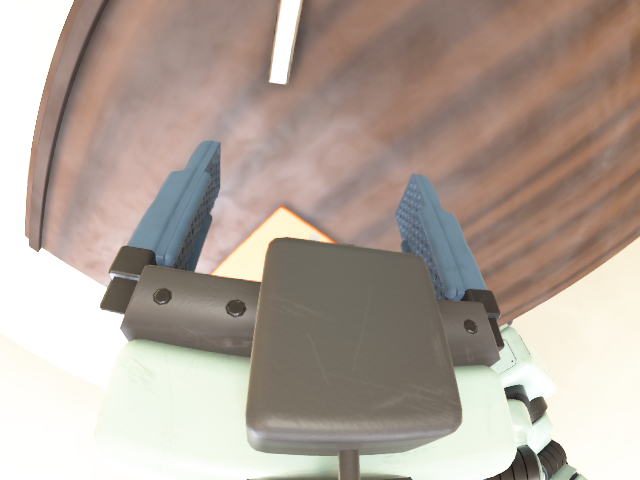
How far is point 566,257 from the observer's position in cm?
26.5

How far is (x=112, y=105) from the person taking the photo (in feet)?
0.53

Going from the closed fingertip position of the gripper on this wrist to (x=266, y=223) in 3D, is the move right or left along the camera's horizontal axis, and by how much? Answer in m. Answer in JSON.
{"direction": "left", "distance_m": 0.036}

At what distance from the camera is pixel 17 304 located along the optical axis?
449 millimetres

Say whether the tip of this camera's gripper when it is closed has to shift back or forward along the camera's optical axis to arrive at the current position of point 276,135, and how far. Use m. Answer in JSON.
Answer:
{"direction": "forward", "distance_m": 0.028}

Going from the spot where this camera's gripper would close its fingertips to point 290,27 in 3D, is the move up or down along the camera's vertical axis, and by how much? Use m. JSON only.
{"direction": "up", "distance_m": 0.075}

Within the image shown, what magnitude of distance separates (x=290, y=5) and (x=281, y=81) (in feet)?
0.14

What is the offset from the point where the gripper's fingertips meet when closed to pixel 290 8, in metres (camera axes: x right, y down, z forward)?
(-0.012, -0.082, -0.031)

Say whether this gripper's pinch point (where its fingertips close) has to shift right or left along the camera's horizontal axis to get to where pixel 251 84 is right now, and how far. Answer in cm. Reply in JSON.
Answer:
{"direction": "left", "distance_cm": 3.6}

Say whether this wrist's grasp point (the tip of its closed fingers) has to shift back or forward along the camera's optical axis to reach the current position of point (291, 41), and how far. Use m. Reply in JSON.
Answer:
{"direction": "back", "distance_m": 0.018}

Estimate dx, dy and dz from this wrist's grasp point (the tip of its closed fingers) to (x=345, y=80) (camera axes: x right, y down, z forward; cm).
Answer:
(1.7, -5.8, 0.4)

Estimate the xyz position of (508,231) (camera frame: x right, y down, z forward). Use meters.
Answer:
(0.164, -0.007, 0.239)

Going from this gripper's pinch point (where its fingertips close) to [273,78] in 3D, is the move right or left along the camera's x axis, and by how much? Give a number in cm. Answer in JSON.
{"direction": "left", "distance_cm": 2.2}

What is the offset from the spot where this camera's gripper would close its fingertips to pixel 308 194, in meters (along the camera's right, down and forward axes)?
(-0.005, -0.001, 0.060)

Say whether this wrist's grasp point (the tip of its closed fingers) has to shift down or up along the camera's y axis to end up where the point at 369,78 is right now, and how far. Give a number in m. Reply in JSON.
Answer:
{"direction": "up", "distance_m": 0.059}

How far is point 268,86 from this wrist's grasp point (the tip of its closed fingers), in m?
0.06

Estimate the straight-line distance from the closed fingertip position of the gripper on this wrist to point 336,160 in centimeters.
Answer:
4.8

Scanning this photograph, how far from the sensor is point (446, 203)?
22.0cm
